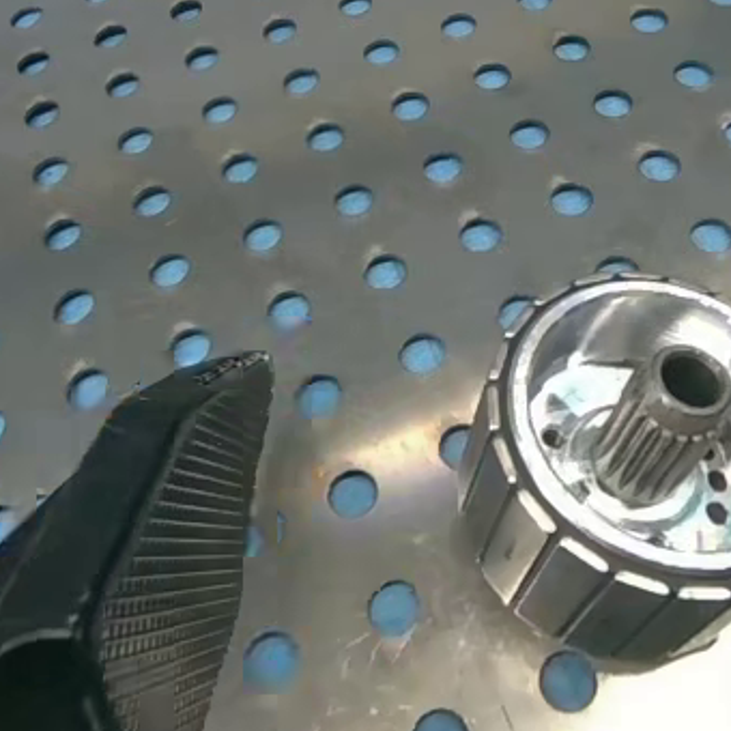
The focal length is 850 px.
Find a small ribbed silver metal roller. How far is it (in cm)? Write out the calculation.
Location: (652, 476)
Edge pixels: (570, 644), (730, 305)
Apparent size = sqrt((730 - 570)**2 + (644 - 305)**2) = 375 px
True size ~ 4.0 cm
Distance = focal length * true size / apparent size = 850 * 4.0 / 375 = 9.1 cm
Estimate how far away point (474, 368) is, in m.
0.12
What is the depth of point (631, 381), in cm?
8.8
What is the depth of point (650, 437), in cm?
8.4
